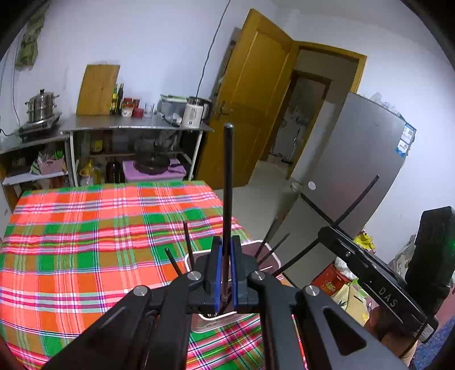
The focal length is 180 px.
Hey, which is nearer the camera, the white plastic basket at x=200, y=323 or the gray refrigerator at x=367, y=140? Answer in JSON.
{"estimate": "white plastic basket"}
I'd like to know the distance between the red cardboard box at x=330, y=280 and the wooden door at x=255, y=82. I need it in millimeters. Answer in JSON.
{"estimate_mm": 1792}
